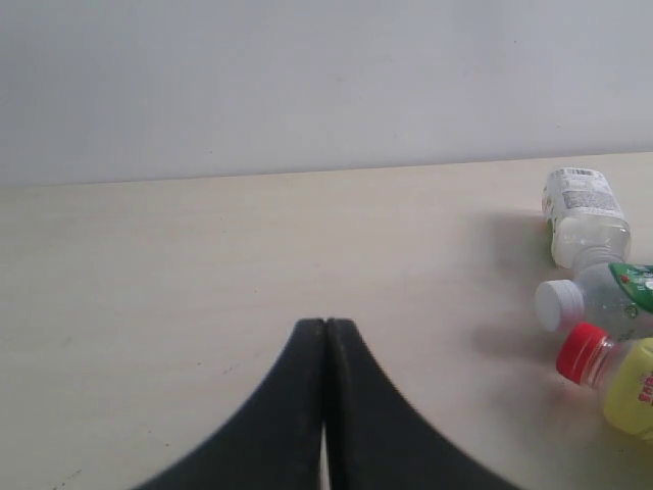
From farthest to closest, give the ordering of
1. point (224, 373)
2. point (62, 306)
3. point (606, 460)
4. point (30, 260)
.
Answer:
point (30, 260)
point (62, 306)
point (224, 373)
point (606, 460)

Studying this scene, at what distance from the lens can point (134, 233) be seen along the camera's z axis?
55.7 cm

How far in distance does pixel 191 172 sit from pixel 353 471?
25.96 inches

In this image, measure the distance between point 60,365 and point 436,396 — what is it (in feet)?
0.927

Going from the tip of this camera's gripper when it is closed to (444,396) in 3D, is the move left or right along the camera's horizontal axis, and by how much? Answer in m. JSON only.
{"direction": "right", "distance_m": 0.083}

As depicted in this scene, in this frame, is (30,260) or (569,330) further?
(30,260)

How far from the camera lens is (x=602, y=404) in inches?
12.60

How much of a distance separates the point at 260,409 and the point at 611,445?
336mm

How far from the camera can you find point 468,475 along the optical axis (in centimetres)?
6.1

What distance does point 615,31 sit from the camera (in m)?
0.680

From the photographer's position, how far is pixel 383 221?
0.581m

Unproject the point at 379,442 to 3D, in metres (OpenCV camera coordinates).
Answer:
(0.007, 0.030, 0.069)

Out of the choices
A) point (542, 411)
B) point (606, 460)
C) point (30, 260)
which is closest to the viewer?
point (606, 460)

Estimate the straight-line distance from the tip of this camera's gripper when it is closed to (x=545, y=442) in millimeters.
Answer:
274

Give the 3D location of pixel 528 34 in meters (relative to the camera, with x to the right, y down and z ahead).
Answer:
(0.266, -0.246, 0.664)

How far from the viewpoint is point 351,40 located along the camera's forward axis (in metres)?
0.630

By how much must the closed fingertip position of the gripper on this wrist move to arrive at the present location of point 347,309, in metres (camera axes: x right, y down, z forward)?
(0.018, 0.045, 0.323)

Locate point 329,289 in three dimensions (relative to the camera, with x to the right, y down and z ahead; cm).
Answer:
(0.4, 6.3, 46.7)

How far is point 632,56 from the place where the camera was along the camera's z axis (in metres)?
0.704

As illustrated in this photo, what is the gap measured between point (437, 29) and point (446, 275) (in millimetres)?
334

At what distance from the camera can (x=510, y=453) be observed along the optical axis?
32.1 cm

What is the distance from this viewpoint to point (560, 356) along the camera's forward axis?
1.129 ft

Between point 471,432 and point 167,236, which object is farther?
point 167,236

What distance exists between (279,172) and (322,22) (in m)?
0.205

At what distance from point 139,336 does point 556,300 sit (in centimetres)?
33.7

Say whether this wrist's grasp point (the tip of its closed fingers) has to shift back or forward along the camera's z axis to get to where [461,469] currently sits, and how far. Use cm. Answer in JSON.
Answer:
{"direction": "back", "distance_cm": 5.7}
